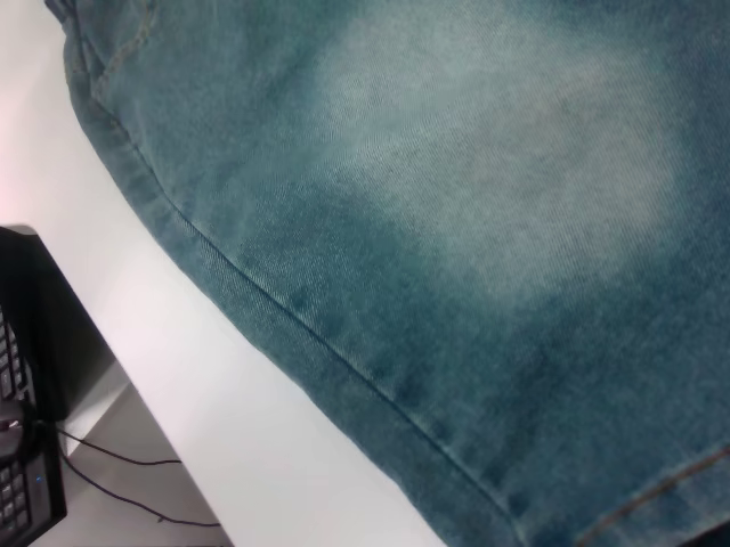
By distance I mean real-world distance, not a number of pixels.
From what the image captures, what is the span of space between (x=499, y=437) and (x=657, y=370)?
0.052 meters

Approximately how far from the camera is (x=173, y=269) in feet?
1.149

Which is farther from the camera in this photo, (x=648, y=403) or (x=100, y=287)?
(x=100, y=287)

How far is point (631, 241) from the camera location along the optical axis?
217mm

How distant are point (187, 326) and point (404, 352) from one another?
0.429 ft

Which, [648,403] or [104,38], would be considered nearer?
[648,403]

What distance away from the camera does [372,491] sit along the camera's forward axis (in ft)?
0.822

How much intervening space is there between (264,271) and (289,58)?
4.41 inches

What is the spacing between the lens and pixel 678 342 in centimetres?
20.2

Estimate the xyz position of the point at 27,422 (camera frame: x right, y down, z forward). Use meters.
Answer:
(-0.326, 0.139, 0.660)

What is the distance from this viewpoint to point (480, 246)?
244mm

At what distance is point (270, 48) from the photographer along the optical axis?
349 millimetres

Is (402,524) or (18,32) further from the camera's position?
(18,32)

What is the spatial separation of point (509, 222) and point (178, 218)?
0.604 ft

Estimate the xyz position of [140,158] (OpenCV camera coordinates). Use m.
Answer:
(-0.131, -0.066, 0.394)

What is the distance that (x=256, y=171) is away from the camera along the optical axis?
325 millimetres

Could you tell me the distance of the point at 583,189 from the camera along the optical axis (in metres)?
0.231
